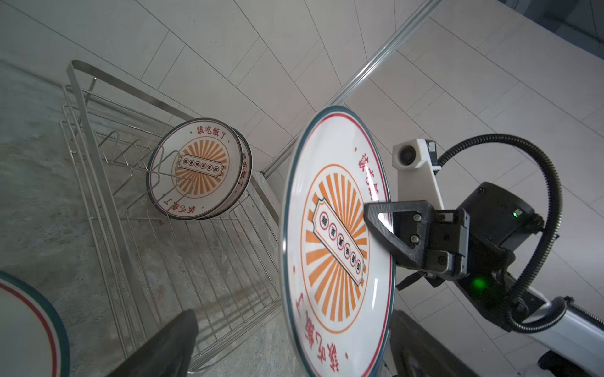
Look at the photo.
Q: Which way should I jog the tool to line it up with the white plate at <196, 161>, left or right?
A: Left, that's it.
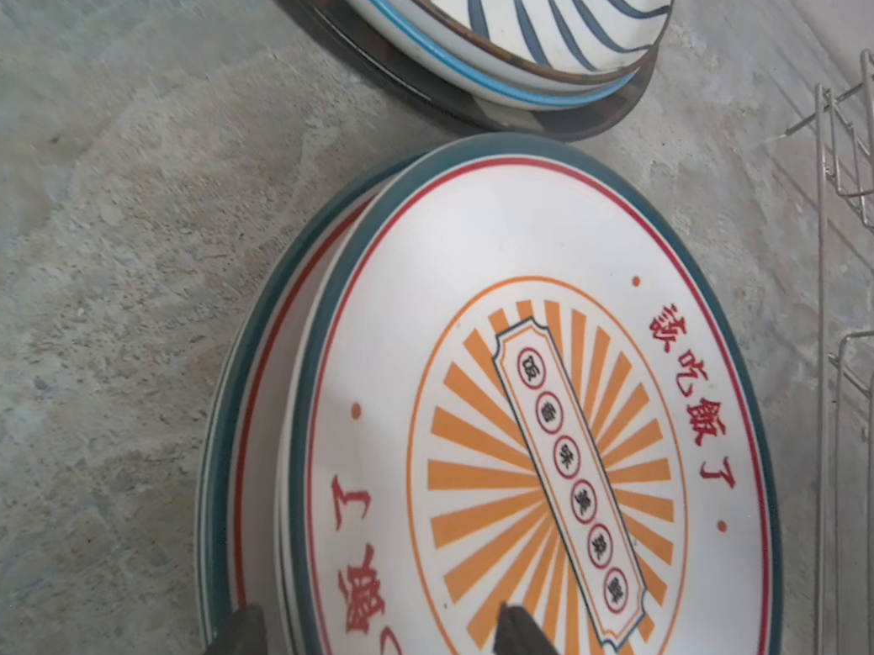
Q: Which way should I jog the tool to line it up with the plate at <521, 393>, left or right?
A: Right, that's it.
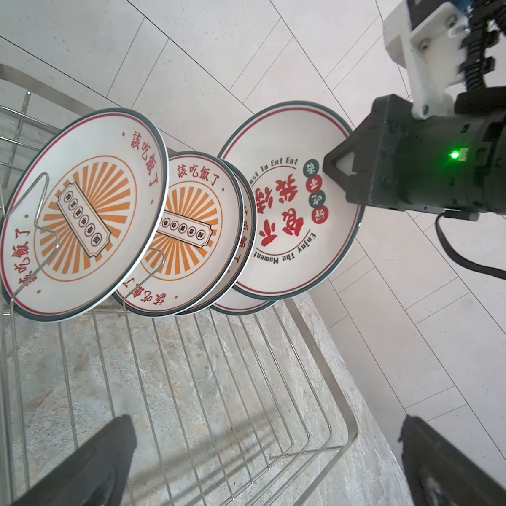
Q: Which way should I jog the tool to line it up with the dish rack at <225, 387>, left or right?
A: Left, that's it.
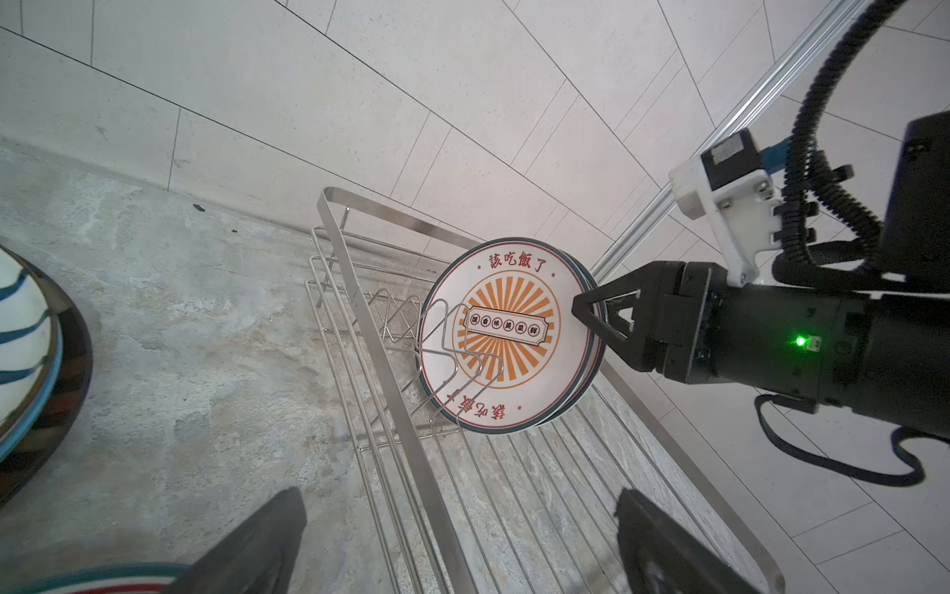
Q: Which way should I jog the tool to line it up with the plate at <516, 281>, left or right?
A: Right, that's it.
